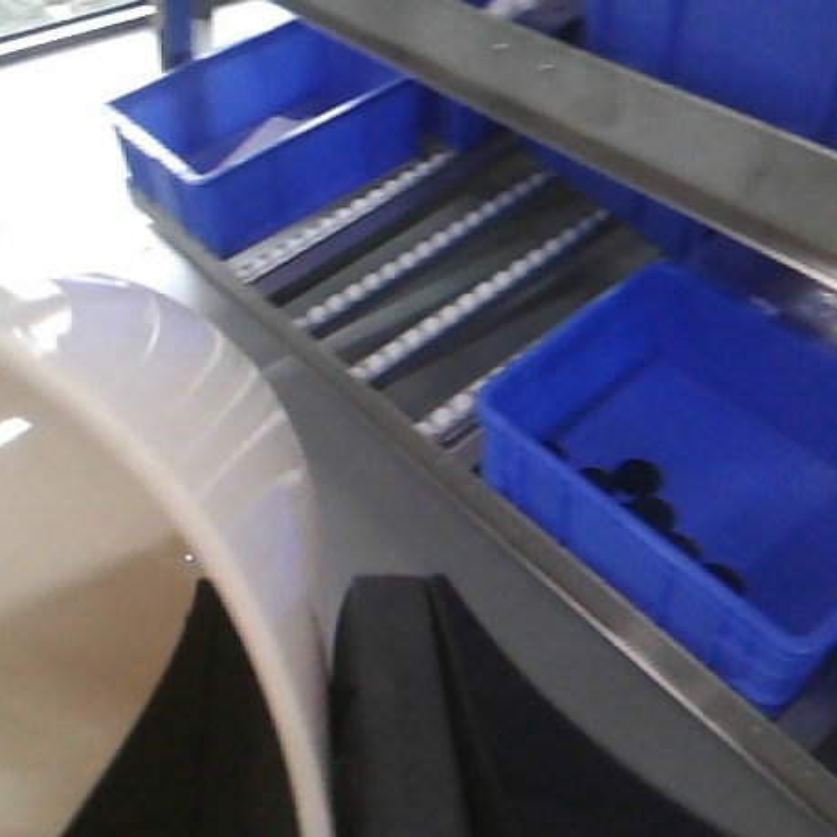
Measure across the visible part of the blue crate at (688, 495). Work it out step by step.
Actual size ≈ 37.7 cm
Endpoints: (613, 586), (816, 342)
Apparent size = sqrt((816 - 613)^2 + (586 - 342)^2) = 317 px
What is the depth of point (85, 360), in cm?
9.6
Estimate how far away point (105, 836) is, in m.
0.07
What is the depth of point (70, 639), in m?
0.17
